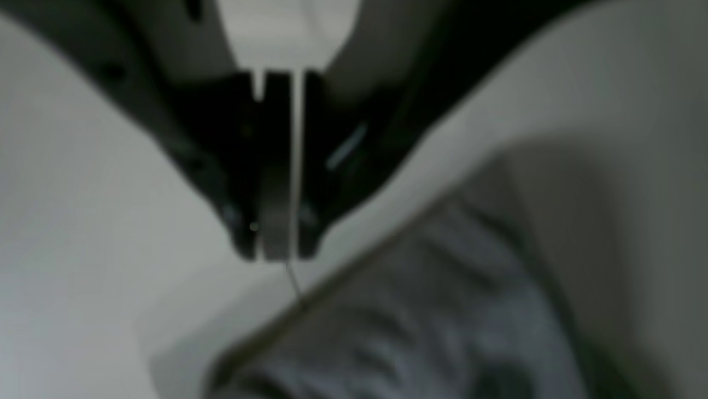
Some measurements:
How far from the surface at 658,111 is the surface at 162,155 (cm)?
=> around 26.0cm
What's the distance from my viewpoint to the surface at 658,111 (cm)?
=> around 26.9cm
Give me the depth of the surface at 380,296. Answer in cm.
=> around 22.9cm
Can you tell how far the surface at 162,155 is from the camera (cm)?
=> around 18.8cm
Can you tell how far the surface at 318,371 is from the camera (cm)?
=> around 22.0cm
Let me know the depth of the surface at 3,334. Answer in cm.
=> around 17.8cm
